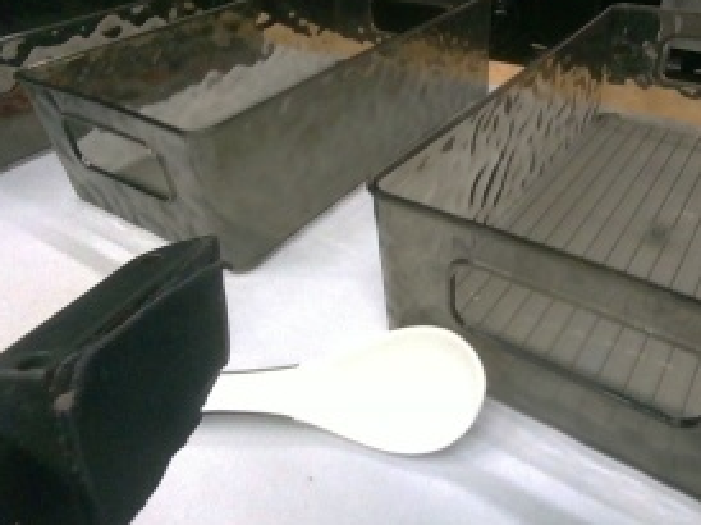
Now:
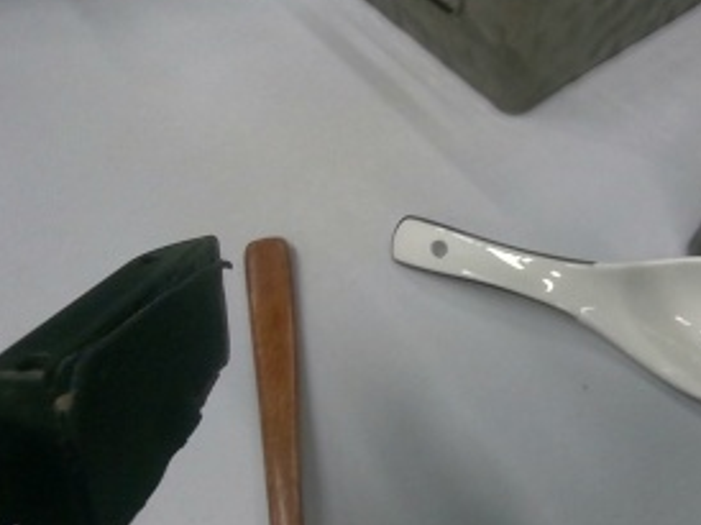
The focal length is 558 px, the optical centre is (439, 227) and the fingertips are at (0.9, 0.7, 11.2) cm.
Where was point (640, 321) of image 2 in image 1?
[348, 403]
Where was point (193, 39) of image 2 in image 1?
out of view
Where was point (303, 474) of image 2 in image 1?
out of view
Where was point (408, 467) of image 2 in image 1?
out of view
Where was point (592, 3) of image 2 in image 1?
[283, 172]
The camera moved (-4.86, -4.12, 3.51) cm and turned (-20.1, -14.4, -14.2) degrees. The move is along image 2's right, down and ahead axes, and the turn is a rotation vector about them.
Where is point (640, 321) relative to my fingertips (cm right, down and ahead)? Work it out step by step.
In image 1: (348, 403)
Lens distortion: small
Corrected for the turn = (348, 403) rotated by (20.1, 14.4, 14.2) degrees = (476, 193)
Parallax in x = 476 - 640 = -164 px
Pixels from centre = 476 - 439 = 37 px
Depth = (focal length · move right - pixels from centre · move ahead) / parallax = (558 · (-4.86) - 37 · 3.51) / (-164) = (-2711.88 - 129.87) / (-164) = -2841.75 / (-164) = 17.3 cm
Right of the camera = (x - centre x) · depth / focal length = (640 - 439) · 17.3 / 558 = 6.2 cm
Down from the camera = (y - centre y) · depth / focal length = (321 - 227) · 17.3 / 558 = 2.9 cm
Offset = (right, down, depth) - fingertips = (6.2, 2.9, 17.3) - (0.9, 0.7, 11.2) = (5.3, 2.2, 6.1) cm
Would the fingertips close on that exact spot? no
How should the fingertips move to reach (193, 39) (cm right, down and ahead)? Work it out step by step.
In image 1: out of view, so can't triangulate
Estimated depth ≈ 27.4 cm
Right of the camera = (x - centre x) · depth / focal length = (193 - 439) · 27.4 / 558 = -12.1 cm
Down from the camera = (y - centre y) · depth / focal length = (39 - 227) · 27.4 / 558 = -9.2 cm
Offset = (right, down, depth) - fingertips = (-12.1, -9.2, 27.4) - (0.9, 0.7, 11.2) = (-13.0, -9.9, 16.2) cm
Would the fingertips close on that exact spot? no
